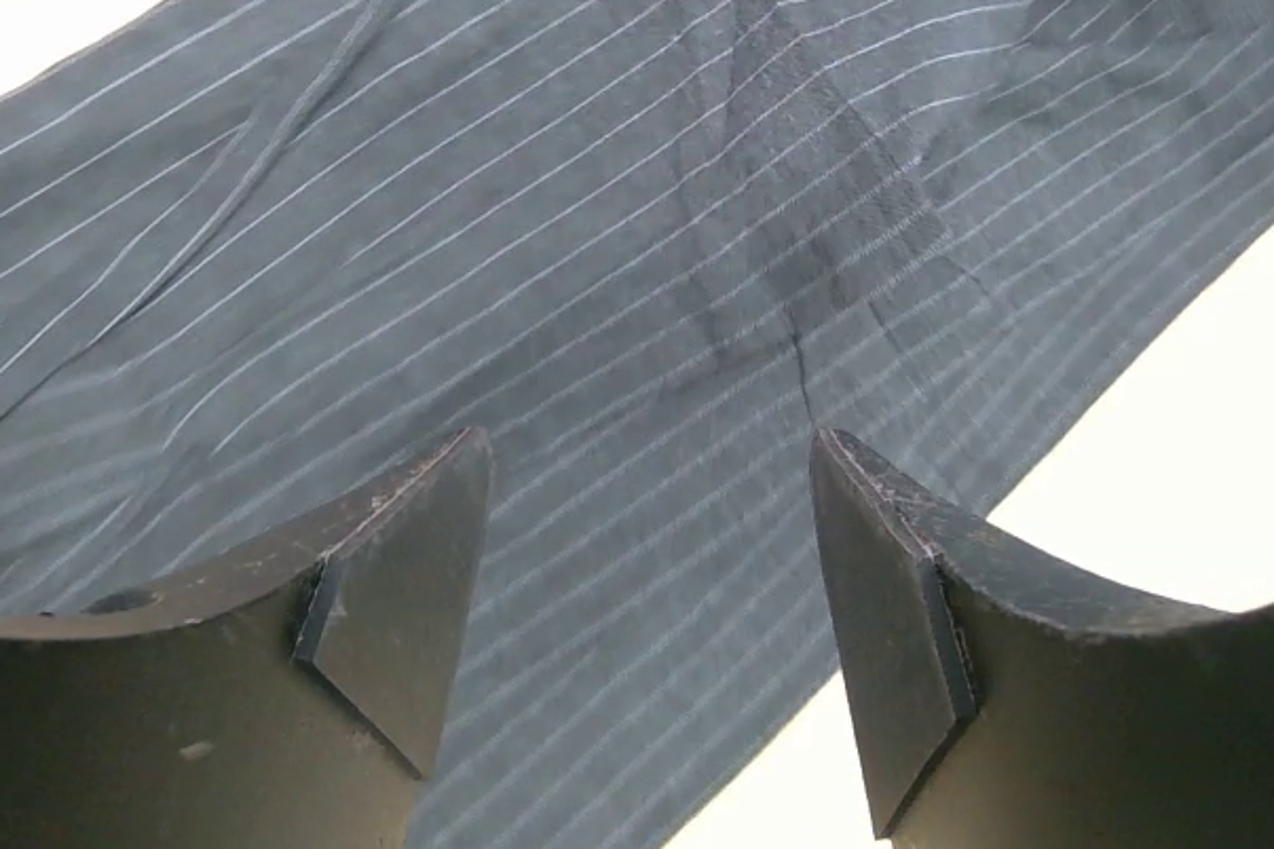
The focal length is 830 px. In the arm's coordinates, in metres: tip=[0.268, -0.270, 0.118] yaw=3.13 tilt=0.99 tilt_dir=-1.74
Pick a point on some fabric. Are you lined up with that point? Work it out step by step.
Fabric: pixel (649, 157)
Going straight down, the gripper lands at: (587, 436)
Offset right in the image ≈ 0.017 m
Offset up in the image ≈ 0.081 m
Image right, in the arm's axes = (cos(yaw), sin(yaw)) = (cos(3.13), sin(3.13)) = (-1.000, 0.012)
Image up, in the arm's axes = (-sin(yaw), cos(yaw)) = (-0.012, -1.000)
Move = offset right × image right + offset up × image up = 0.017 × (-1.000, 0.012) + 0.081 × (-0.012, -1.000) = (-0.018, -0.081) m
New position = tip + move = (0.268, -0.270) + (-0.018, -0.081) = (0.250, -0.351) m
Length of the move = √((-0.018)² + (-0.081)²) = 0.083 m
Lined up (within 0.02 m)? 0.083 ≥ 0.02, so no
